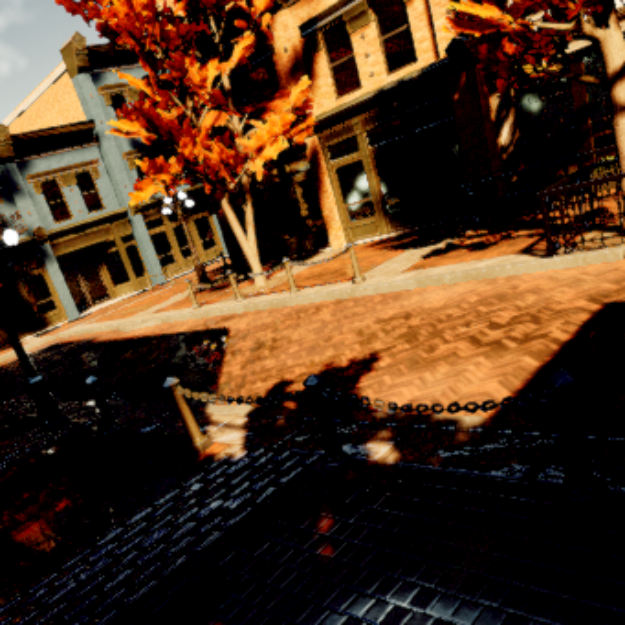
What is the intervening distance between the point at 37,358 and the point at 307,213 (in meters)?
10.4

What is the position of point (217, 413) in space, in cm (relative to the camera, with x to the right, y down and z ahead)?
(-122, 130, 735)

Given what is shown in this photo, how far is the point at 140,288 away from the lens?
96.9 feet

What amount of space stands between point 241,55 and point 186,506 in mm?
13878

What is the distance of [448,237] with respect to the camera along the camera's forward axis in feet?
50.5

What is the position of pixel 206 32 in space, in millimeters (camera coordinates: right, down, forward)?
(-2870, -7182, 16688)

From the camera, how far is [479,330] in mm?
8022

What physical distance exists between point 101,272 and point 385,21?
17849 millimetres

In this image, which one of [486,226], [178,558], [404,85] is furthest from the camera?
[404,85]

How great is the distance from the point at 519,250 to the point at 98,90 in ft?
80.1

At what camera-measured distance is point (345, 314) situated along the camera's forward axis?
11.3m

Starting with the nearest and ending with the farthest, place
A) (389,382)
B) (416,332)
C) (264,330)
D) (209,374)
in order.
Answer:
(389,382) < (416,332) < (209,374) < (264,330)

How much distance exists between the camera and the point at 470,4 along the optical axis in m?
9.12

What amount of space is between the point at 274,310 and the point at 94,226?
1736cm

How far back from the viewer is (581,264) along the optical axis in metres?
9.65

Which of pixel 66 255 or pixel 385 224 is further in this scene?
pixel 66 255

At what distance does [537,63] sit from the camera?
34.0ft

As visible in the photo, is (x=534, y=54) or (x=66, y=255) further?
(x=66, y=255)

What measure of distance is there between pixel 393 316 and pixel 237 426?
4238 mm

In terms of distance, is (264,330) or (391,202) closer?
(264,330)

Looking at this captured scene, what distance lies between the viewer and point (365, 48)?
17.9 metres

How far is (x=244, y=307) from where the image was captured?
1492 cm

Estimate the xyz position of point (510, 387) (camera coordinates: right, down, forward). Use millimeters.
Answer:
(1939, 776, 5994)
